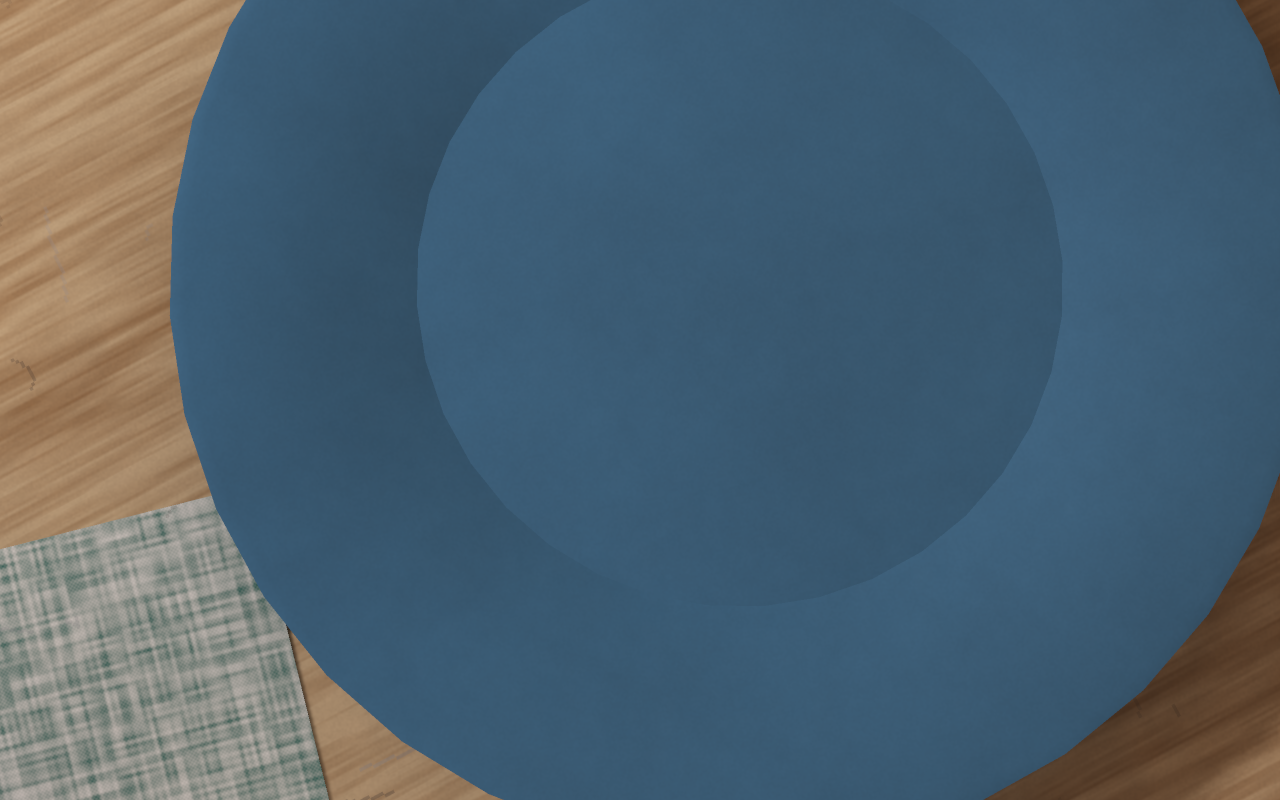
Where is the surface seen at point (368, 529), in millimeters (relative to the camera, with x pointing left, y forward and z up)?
(57, 725, -27)

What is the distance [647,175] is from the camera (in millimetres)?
738

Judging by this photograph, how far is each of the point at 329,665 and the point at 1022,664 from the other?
144mm

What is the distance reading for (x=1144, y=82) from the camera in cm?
73.1

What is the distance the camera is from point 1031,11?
0.735 meters

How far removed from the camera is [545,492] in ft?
2.406

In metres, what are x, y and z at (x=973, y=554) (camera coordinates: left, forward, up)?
(-0.070, 0.730, -0.032)

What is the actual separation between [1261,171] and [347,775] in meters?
0.230

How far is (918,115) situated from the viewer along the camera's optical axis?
0.739 meters

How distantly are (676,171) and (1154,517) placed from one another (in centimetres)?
12.4

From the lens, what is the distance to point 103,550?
737 mm

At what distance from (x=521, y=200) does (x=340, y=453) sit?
0.066 metres

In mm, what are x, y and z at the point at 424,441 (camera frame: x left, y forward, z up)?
(45, 732, -9)

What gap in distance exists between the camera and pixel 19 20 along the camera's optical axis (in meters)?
0.745

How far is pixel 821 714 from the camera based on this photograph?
2.371 ft

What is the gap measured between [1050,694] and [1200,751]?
1.53 inches

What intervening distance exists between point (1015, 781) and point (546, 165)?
0.534 ft

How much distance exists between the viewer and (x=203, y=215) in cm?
72.5
